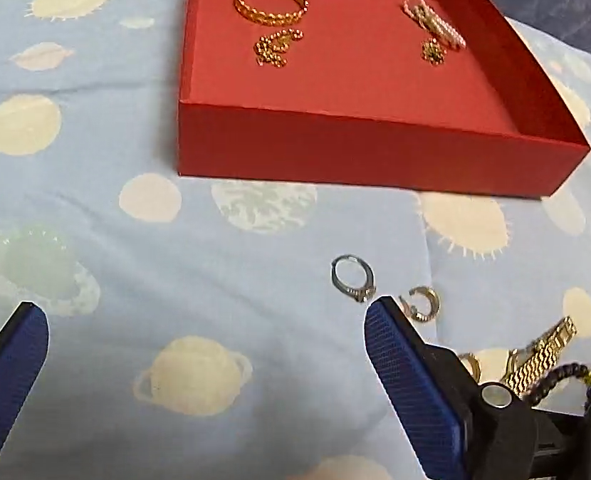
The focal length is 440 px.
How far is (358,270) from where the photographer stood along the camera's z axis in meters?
0.20

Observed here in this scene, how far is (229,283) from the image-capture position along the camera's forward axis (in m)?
0.19

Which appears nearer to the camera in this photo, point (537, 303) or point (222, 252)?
point (222, 252)

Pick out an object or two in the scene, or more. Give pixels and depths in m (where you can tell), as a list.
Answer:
- red tray [356, 142]: 0.198 m
- gold chain [278, 48]
- gold watch [541, 352]: 0.202 m
- silver ring [352, 278]
- gold bangle [272, 3]

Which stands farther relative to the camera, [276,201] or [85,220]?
[276,201]

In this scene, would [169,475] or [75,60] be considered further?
[75,60]

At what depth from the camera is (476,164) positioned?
0.22m

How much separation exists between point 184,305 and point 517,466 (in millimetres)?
143

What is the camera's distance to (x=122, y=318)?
16.6cm

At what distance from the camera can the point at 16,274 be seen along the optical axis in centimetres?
16.1

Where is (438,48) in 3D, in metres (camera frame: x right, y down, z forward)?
(0.120, -0.146, 0.316)

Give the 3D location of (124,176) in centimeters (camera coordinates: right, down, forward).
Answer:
(-8.2, -3.0, 20.0)

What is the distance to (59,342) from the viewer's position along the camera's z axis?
15.4 centimetres

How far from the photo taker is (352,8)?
32.8 centimetres

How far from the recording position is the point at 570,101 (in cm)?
35.2

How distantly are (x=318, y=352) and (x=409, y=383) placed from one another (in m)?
0.09
